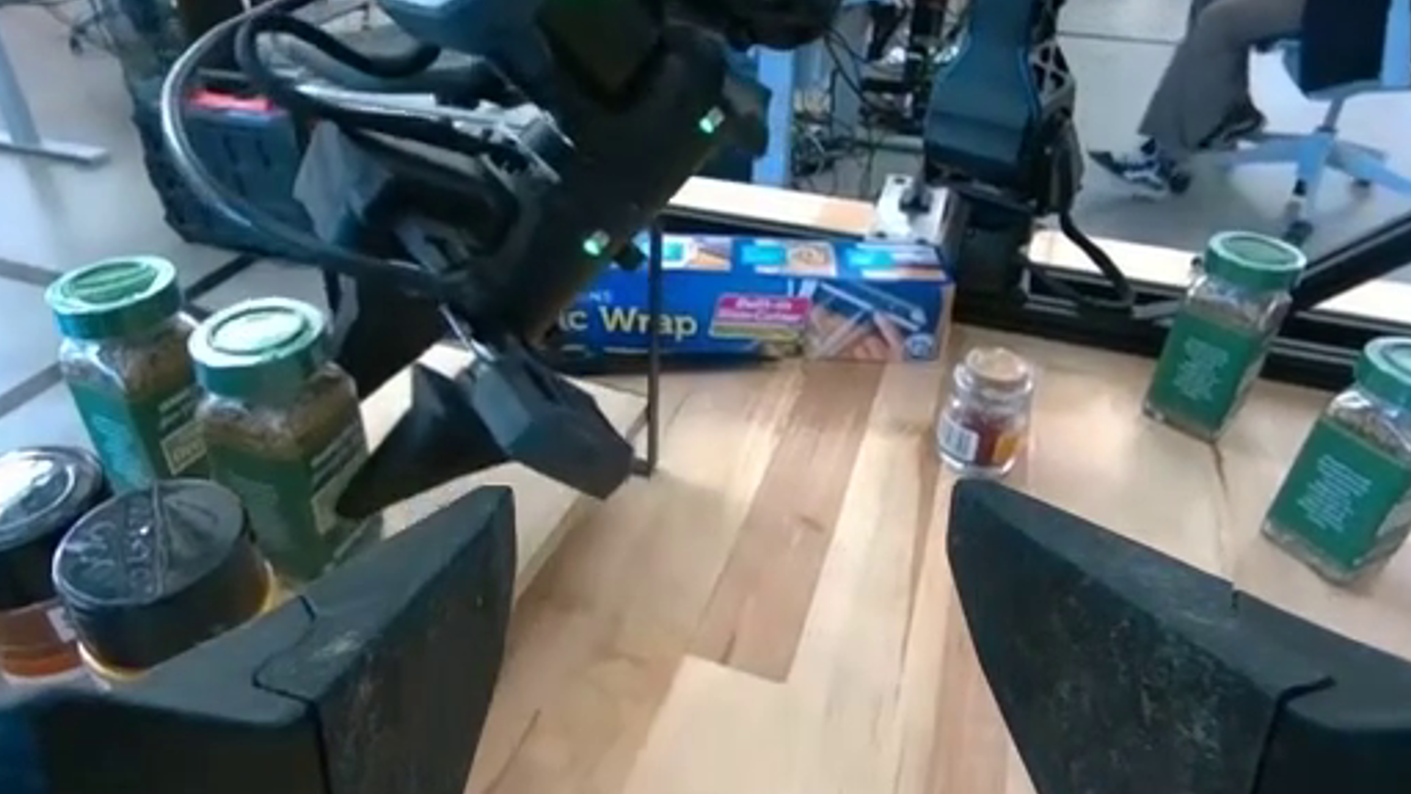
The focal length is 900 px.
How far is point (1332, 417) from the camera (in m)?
0.39
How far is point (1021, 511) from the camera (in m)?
0.10
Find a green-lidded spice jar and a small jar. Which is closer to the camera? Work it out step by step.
Green-lidded spice jar: at (1384, 445), depth ≈ 37.0 cm
Small jar: at (1249, 266), depth ≈ 44.4 cm
Depths: 37.0 < 44.4
Answer: green-lidded spice jar
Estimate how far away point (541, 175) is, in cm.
29.1
